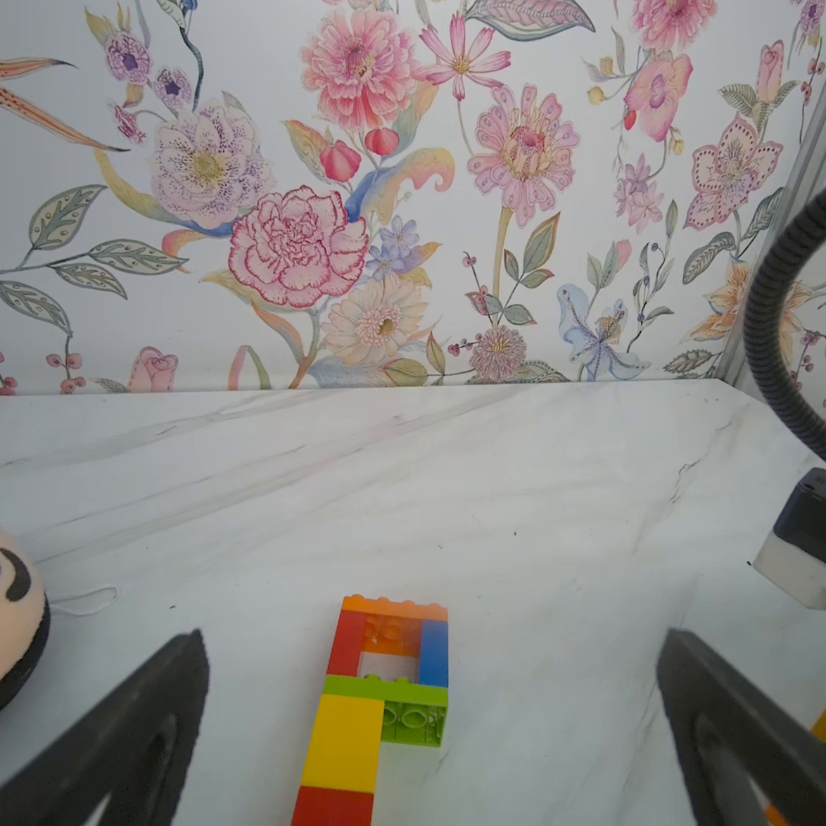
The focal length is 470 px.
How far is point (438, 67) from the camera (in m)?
0.53
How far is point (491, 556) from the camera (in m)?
0.38
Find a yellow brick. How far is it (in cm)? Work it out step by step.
Location: (345, 739)
Edge pixels: (310, 739), (380, 747)
Apparent span = √((380 - 310)² + (747 - 739)²) = 70 px
Real span ≈ 3.1 cm
Distance from the camera = focal length · real span / apparent span = 470 · 3.1 / 70 = 20.8 cm
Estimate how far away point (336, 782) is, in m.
0.20
